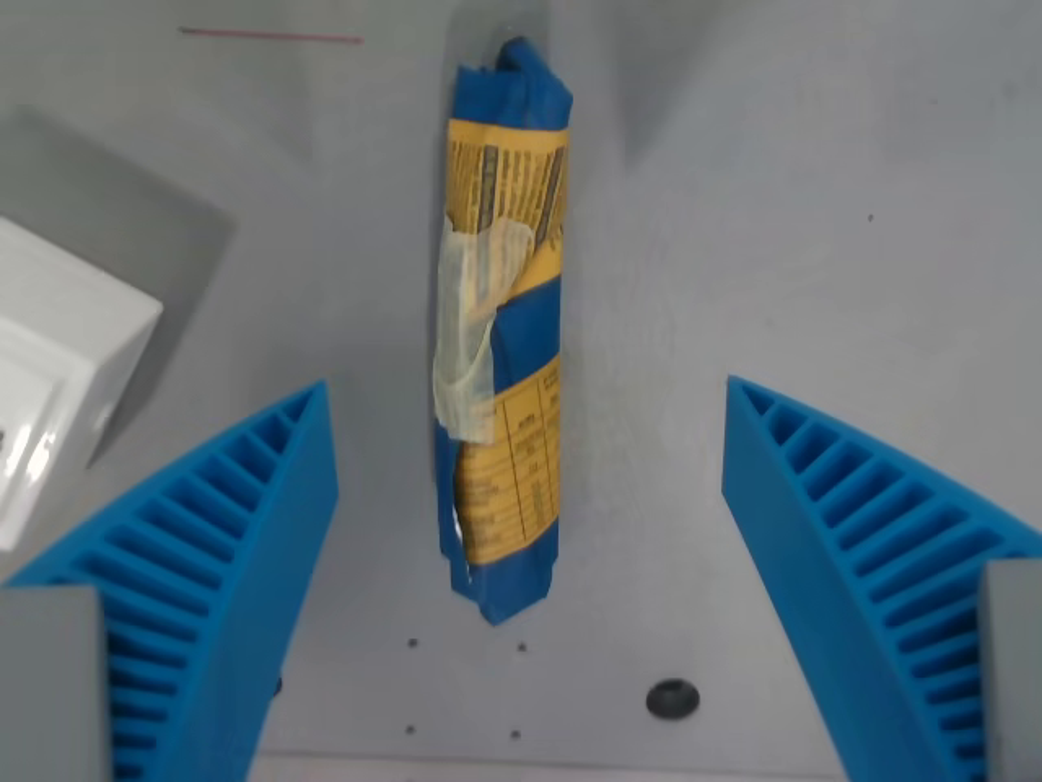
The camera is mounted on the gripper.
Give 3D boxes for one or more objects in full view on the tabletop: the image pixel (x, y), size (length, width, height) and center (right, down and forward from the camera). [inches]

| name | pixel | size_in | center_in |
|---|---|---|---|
| blue and yellow wrapper | [499, 500] | [5.9, 1.3, 1.5] | [-0.2, -0.5, 10.4] |

